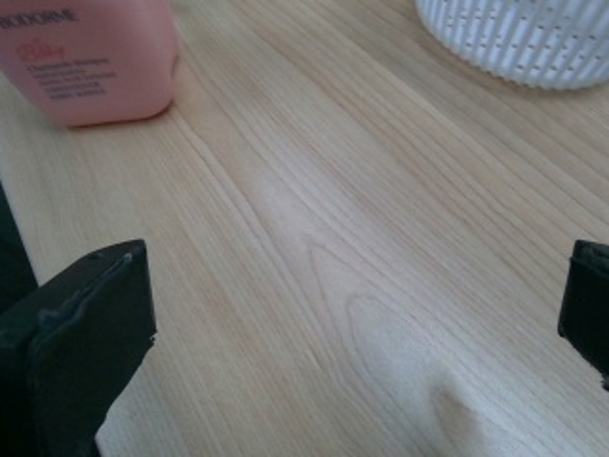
Query: Which one is farther, camera-wise: pixel column 214, row 119 or pixel column 562, row 254?
Result: Pixel column 214, row 119, by depth.
